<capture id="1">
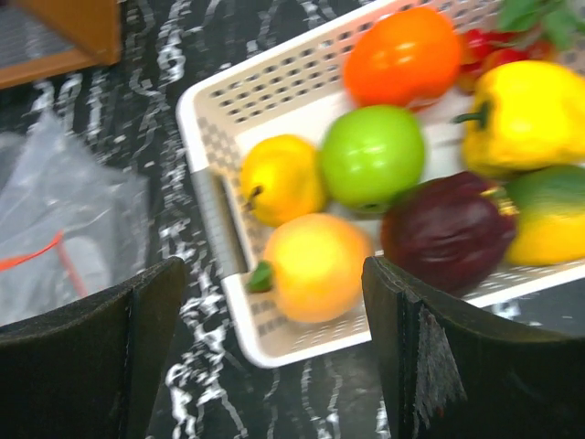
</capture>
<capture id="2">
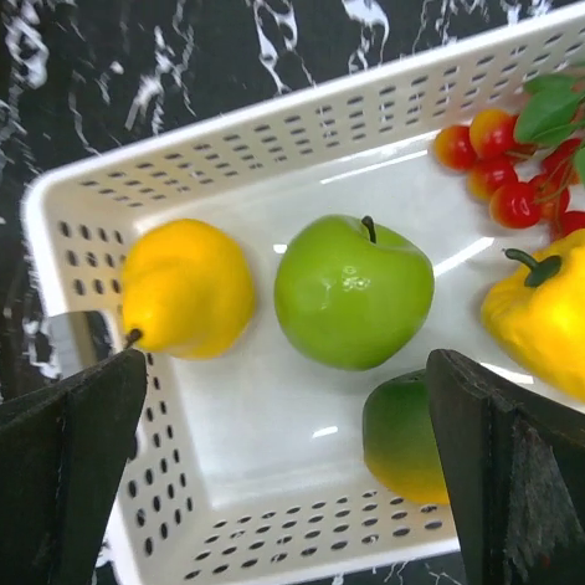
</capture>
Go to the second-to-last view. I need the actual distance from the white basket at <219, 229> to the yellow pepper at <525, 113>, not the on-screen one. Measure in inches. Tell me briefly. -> Just about 8.2 in.
